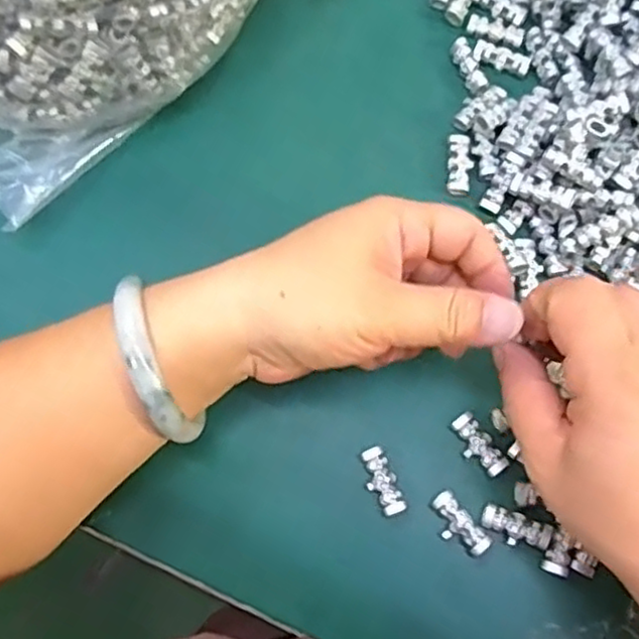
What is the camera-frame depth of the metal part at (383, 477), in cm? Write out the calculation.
Edges: (365, 450), (397, 515)
Physical size across the line of sight ≈ 3.2 cm
Apparent size = √((397 − 365)² + (515 − 450)²) = 72 px
Focal length ≈ 680 px
Depth = focal length × physical size ÷ apparent size = 680 × 3.2 ÷ 72 = 30.2 cm
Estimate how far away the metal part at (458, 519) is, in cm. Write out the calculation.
Edges: (433, 499), (482, 555)
Physical size across the line of sight ≈ 3.2 cm
Apparent size = √((482 − 433)² + (555 − 499)²) = 74 px
Depth = focal length × physical size ÷ apparent size = 680 × 3.2 ÷ 74 = 29.4 cm
